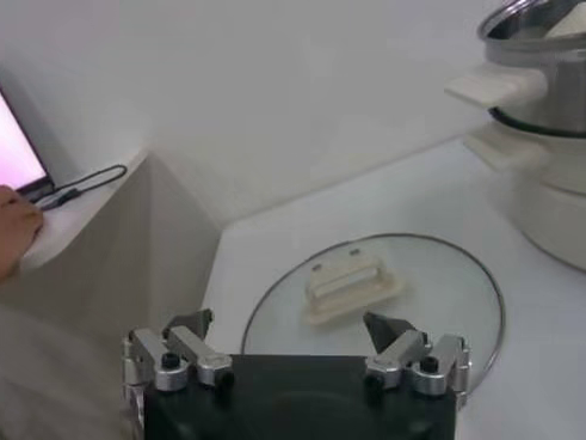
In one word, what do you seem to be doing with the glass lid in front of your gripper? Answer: Grasping
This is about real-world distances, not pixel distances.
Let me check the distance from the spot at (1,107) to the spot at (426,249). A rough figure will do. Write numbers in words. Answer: sixty-nine centimetres
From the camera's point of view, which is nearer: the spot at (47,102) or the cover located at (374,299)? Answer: the cover located at (374,299)
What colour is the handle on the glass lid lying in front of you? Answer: Cream white
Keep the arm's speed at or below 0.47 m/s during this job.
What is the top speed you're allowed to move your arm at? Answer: 0.47 m/s
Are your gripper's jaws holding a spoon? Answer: No, they aren't
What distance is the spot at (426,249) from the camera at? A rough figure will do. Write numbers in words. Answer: forty-eight centimetres
